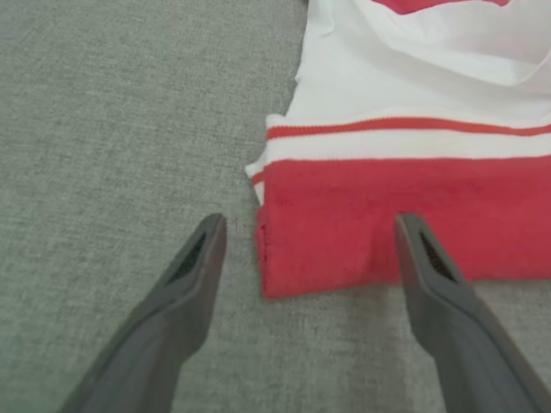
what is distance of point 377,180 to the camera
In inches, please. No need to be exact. Around 5 in
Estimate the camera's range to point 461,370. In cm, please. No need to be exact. Around 7 cm
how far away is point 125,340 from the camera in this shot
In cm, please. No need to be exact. Around 7 cm
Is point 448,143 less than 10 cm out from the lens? No
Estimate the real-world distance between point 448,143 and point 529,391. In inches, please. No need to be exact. Around 4 in
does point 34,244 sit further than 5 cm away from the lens Yes
